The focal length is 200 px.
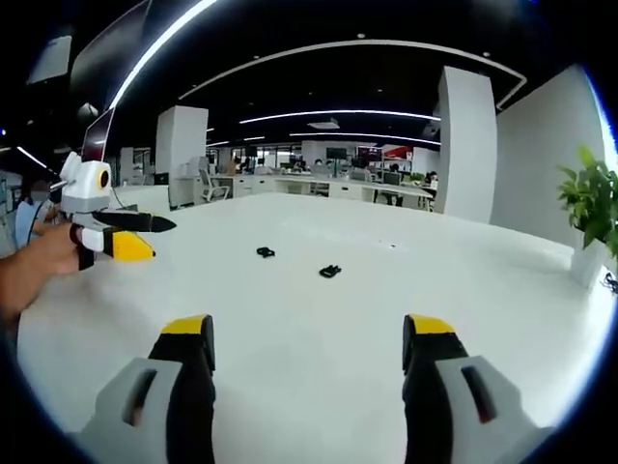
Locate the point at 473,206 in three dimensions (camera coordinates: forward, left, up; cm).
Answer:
(205.4, -221.9, 38.1)

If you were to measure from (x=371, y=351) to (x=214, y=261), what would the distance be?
0.292 metres

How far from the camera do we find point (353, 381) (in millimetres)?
130

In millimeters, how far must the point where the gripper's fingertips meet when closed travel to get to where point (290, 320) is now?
94

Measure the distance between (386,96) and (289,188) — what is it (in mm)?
2788

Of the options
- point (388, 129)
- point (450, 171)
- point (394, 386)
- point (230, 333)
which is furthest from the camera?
point (388, 129)

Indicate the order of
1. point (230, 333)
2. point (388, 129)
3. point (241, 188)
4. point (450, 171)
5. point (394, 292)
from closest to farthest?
1. point (230, 333)
2. point (394, 292)
3. point (450, 171)
4. point (241, 188)
5. point (388, 129)

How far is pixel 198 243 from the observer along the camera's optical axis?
418 millimetres

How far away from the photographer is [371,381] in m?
0.129

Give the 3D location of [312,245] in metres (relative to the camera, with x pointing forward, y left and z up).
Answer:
(0.444, -0.011, -0.022)

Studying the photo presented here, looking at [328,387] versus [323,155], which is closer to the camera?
[328,387]

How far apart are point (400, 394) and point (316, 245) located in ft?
1.159

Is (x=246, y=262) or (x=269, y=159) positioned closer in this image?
(x=246, y=262)

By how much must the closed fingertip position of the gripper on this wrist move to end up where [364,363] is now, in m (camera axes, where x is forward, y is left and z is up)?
(0.021, -0.038, -0.057)

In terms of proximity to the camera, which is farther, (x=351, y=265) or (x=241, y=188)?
(x=241, y=188)

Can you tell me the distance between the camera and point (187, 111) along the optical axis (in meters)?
3.588

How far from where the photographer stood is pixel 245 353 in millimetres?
153

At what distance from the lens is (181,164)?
386.8 cm

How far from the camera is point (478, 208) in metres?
2.020

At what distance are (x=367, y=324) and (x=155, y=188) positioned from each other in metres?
2.220

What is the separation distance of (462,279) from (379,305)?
0.212 m

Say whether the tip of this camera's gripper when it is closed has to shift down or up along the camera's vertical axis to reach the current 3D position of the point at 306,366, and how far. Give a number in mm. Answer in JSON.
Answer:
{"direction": "down", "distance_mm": 55}

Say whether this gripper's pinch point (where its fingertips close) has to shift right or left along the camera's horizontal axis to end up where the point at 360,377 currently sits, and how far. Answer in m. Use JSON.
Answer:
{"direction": "right", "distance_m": 0.032}

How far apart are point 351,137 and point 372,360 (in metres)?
5.442

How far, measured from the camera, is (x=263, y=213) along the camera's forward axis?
0.646 metres

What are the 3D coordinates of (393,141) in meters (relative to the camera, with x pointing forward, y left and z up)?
(4.605, -2.236, 2.425)

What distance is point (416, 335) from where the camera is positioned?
0.080 m
